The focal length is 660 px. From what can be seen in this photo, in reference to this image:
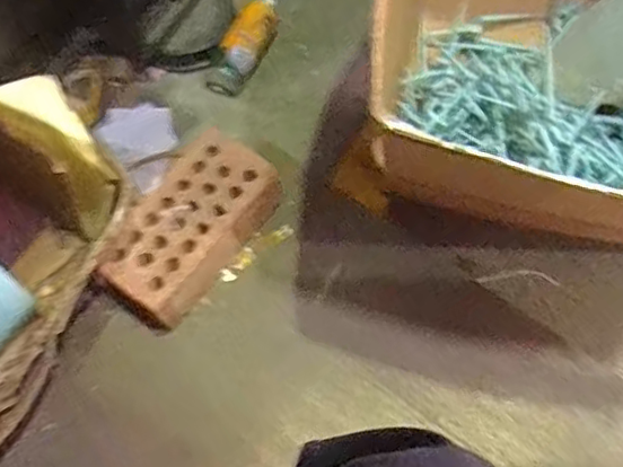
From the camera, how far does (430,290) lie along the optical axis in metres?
0.855

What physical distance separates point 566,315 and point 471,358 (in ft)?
0.707

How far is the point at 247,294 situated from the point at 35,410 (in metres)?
0.289

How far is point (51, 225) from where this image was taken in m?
0.867

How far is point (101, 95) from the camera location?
3.669ft

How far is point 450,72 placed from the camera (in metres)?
0.941

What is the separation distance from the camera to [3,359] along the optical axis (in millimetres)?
789

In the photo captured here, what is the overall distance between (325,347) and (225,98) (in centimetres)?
50.6

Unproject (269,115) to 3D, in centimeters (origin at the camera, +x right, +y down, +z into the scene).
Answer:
(-7.2, -20.1, 113.1)

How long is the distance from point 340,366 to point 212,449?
0.599ft

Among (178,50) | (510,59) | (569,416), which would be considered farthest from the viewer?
(178,50)

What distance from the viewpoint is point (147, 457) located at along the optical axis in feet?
2.607

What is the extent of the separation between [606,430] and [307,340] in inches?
14.42

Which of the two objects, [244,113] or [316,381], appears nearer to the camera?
[316,381]

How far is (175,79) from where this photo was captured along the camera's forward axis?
3.728ft

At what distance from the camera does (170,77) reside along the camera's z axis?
1138 mm

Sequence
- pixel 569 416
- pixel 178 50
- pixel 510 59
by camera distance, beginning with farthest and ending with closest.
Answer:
pixel 178 50
pixel 510 59
pixel 569 416

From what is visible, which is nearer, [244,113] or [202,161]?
[202,161]

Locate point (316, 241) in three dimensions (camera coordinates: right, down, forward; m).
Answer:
(0.007, 0.011, 0.876)

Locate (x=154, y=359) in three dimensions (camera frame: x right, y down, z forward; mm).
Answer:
(-197, 158, 832)

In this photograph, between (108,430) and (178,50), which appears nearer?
(108,430)

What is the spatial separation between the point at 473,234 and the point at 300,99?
1.254 feet

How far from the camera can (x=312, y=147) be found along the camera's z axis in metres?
1.124
